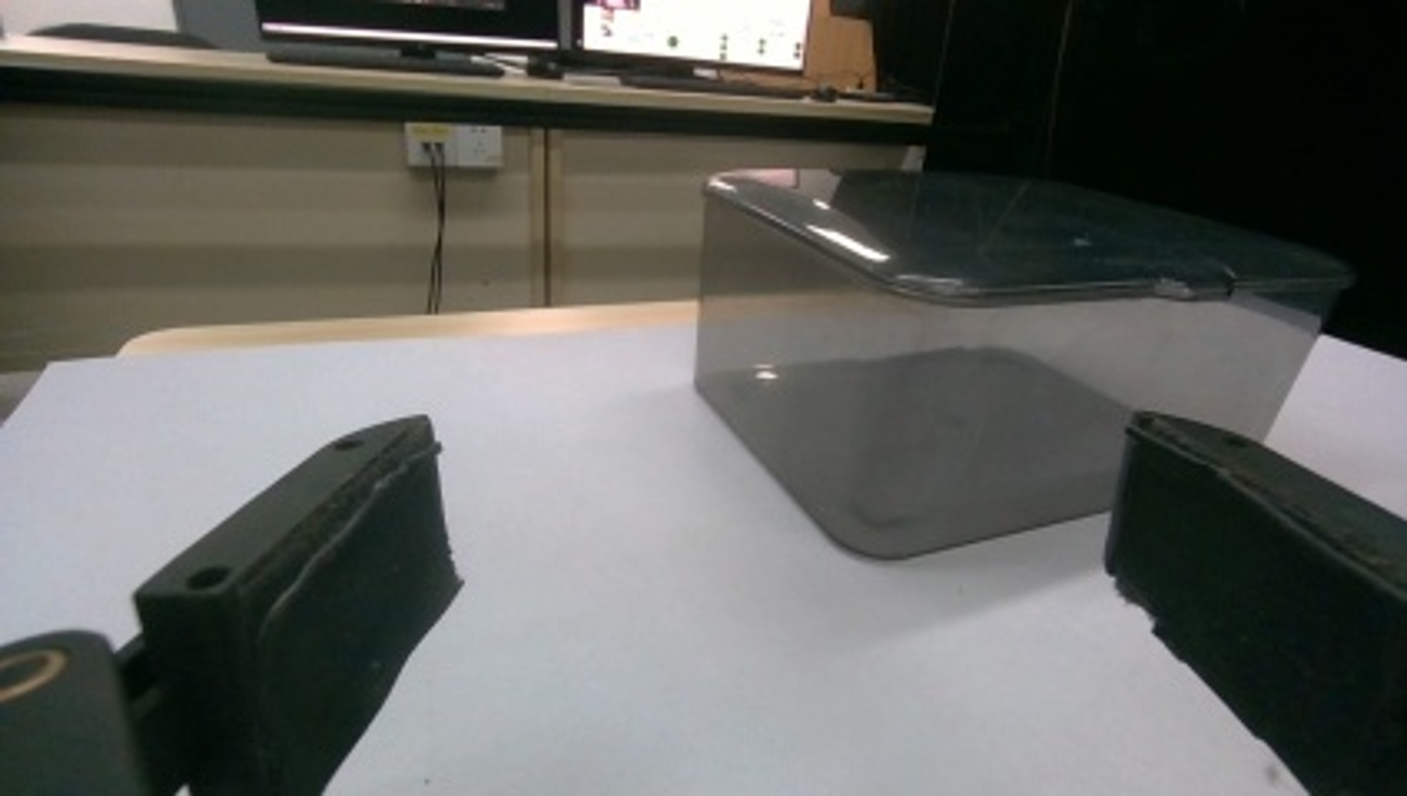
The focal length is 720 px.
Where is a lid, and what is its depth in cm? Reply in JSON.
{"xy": [960, 240], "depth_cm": 25.1}
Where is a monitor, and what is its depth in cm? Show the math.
Pixel: (744, 34)
Opposite edges: (575, 36), (804, 36)
Size in the image = 804 - 575 = 229 px
Real size ≈ 57.5 cm
Distance = focal length * real size / size in the image = 720 * 57.5 / 229 = 180.8 cm
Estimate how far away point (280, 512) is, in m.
0.07
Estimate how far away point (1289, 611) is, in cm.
6.8
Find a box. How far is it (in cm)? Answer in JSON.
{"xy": [950, 316], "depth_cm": 21.3}
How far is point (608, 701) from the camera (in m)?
0.19
